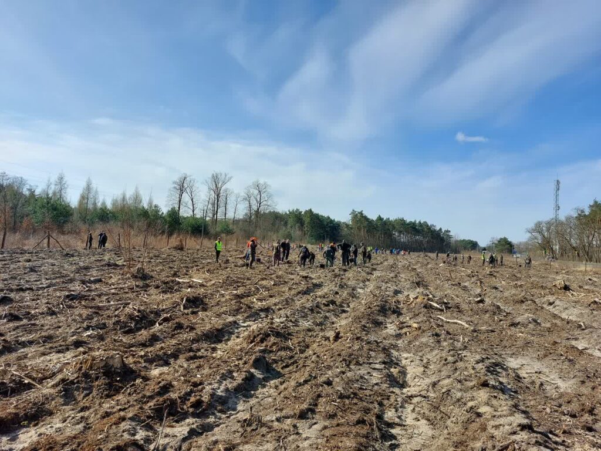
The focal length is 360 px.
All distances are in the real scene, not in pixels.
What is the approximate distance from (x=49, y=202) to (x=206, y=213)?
102 ft

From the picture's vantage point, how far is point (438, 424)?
4715 mm

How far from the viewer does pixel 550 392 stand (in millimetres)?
5711

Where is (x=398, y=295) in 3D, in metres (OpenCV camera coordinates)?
(4.17, 2.97, 15.20)

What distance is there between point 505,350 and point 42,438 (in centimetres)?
836

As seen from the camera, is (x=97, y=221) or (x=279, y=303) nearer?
(x=279, y=303)

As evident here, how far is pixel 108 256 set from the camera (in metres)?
20.4

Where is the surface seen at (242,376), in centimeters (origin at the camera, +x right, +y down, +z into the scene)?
(-94, 242, 572)

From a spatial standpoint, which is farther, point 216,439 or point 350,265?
point 350,265

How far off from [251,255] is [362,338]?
12.6 m

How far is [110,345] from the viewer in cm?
674

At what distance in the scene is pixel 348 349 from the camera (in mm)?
7188

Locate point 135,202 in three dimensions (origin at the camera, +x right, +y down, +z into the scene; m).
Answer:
(-17.00, -2.39, 36.75)

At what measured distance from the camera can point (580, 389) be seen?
5.72 m

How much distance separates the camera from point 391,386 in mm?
5902

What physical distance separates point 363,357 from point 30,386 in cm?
534

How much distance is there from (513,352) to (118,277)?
12.8 meters

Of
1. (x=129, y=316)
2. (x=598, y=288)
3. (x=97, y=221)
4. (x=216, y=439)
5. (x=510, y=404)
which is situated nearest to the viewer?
(x=216, y=439)

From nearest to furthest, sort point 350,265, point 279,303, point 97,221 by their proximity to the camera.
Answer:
1. point 279,303
2. point 350,265
3. point 97,221

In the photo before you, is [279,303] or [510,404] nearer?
[510,404]

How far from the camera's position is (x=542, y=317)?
1159cm

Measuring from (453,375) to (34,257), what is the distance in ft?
68.5

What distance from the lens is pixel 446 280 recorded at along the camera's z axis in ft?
70.7
